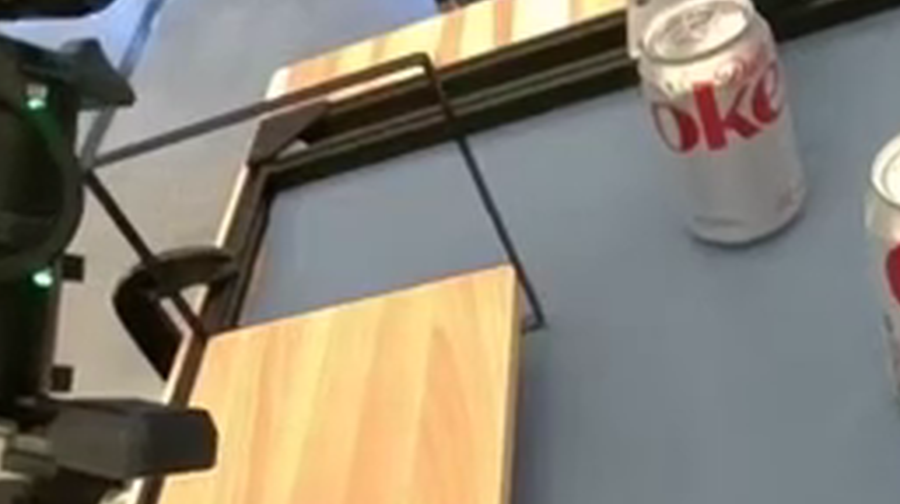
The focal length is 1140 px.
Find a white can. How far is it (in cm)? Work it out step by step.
Pixel: (716, 96)
Edge pixels: (658, 139), (781, 99)
Span in pixels = sqrt((781 - 658)**2 + (139 - 99)**2) = 129 px
True span ~ 6.3 cm
Distance from the camera = focal length * true span / span in pixels = 1140 * 6.3 / 129 = 55.7 cm
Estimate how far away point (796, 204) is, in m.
0.604
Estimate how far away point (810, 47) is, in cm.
69.9
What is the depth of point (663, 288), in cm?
61.2
